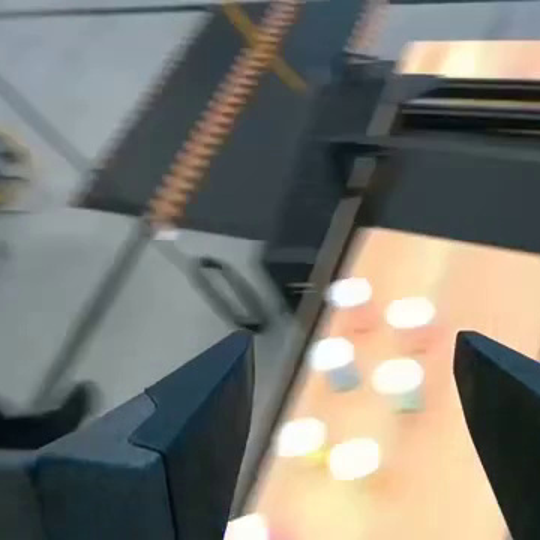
**Question:** For the white cap at <398, 375>, what's the left/right correction for the gripper? In inches, please.
**Answer:** right 2.3

**Question:** What forward distance along the tool axis separates the fingertips from the white cap at <398, 375>? In inches, please. Just the number.
**Answer:** 9.1

**Question:** End effector frame, image vertical: up or down toward the white cap at <398, 375>?
**Answer:** down

